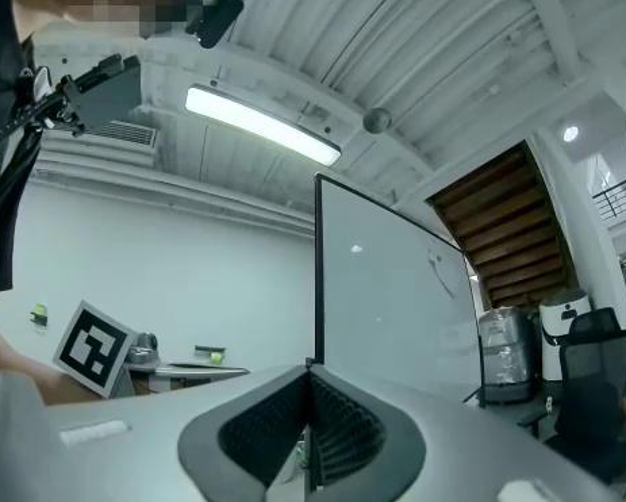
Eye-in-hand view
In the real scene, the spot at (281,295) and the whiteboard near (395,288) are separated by 198 centimetres, point to point.
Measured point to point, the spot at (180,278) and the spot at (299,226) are 161 centimetres apart.
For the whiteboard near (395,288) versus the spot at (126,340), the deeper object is the whiteboard near (395,288).
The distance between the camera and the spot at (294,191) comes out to 254 centimetres.
